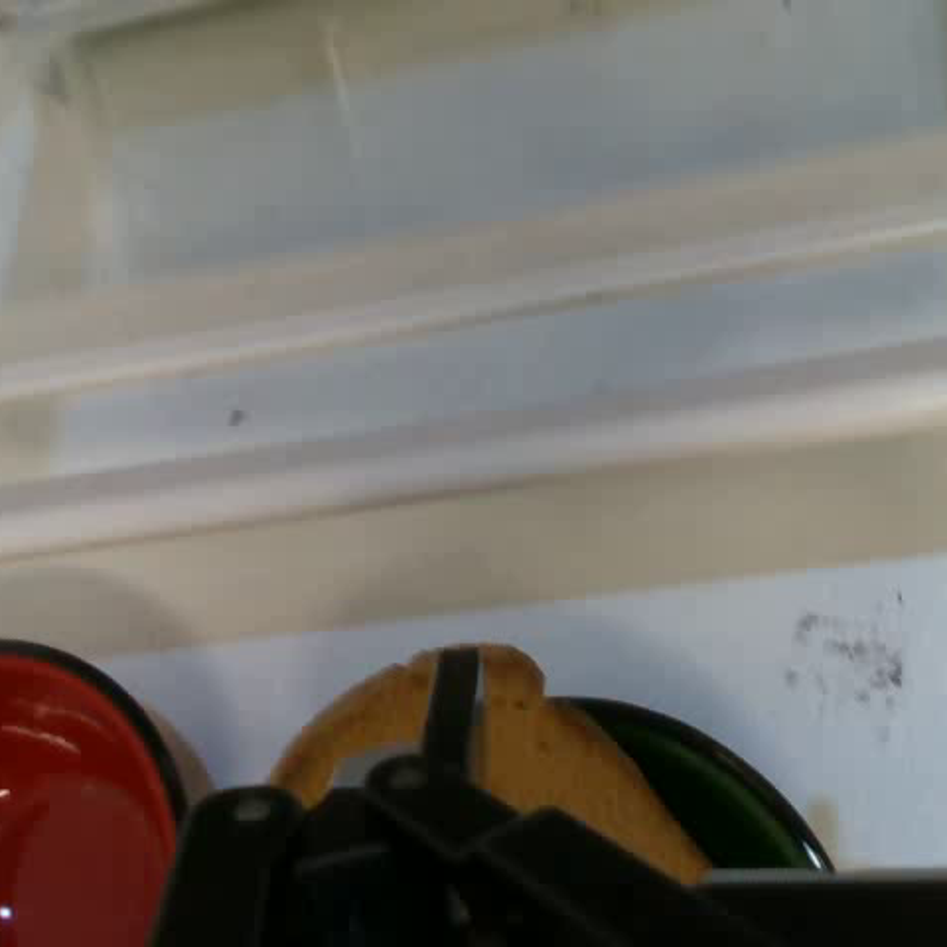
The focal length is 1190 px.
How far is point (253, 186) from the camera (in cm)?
48.2
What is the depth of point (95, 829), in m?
0.41
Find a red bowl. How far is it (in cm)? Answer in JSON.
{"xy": [0, 800], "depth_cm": 42.2}
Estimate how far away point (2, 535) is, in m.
0.33
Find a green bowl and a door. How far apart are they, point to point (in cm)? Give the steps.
Green bowl: at (738, 800), depth ≈ 32.0 cm
Door: at (543, 294), depth ≈ 27.1 cm
Difference in the image plane ≈ 13.8 cm
Depth difference = 32.0 - 27.1 = 4.9 cm
Straight-line distance = sqrt(difference in the image plane^2 + depth difference^2) = sqrt(13.8^2 + 4.9^2) = 14.6 cm
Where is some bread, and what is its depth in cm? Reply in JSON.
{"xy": [563, 760], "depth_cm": 31.1}
